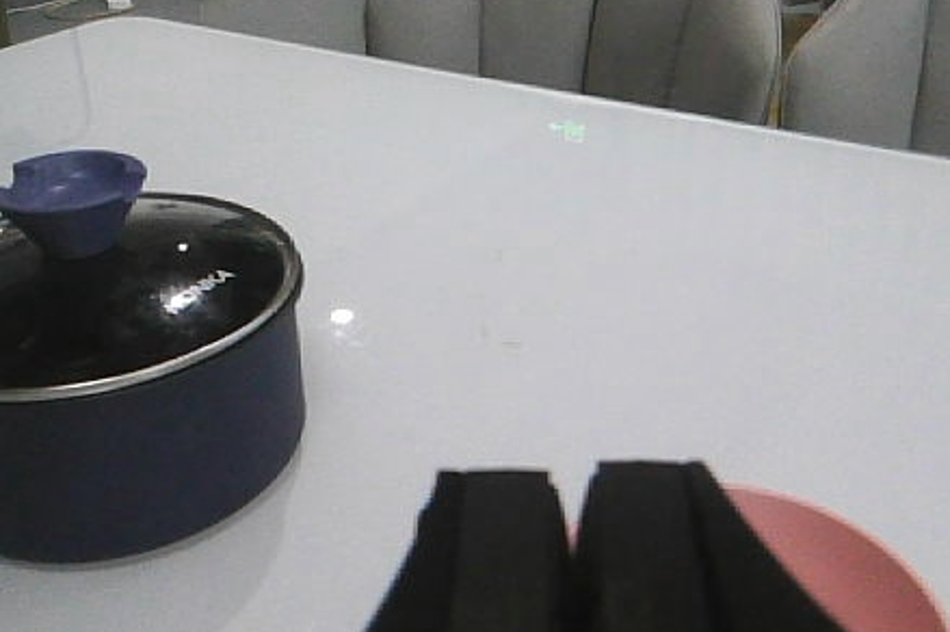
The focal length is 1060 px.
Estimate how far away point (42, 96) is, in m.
0.930
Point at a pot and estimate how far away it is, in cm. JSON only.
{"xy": [85, 351], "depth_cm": 40.1}
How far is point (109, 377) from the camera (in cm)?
39.1
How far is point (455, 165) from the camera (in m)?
0.810
